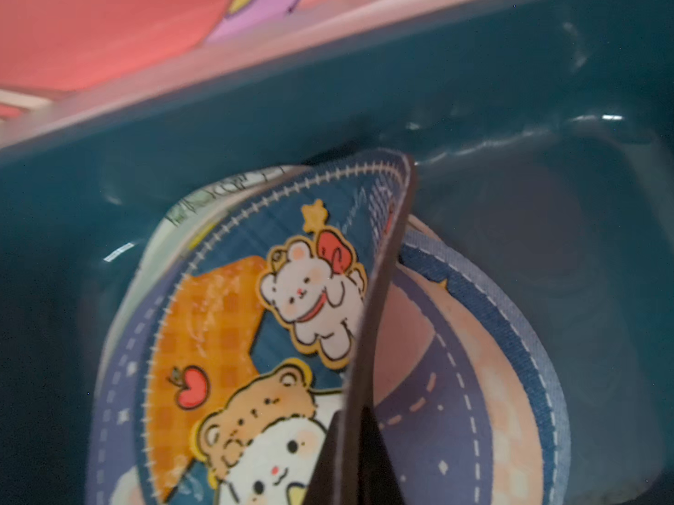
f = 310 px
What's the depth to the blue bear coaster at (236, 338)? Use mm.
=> 135
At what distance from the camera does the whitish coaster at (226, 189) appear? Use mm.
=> 159
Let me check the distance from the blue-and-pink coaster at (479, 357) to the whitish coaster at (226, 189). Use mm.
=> 136
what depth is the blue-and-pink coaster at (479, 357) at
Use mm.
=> 118
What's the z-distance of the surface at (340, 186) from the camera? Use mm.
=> 137
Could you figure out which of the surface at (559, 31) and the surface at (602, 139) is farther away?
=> surface at (602, 139)
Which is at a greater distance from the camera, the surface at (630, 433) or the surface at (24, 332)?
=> surface at (24, 332)
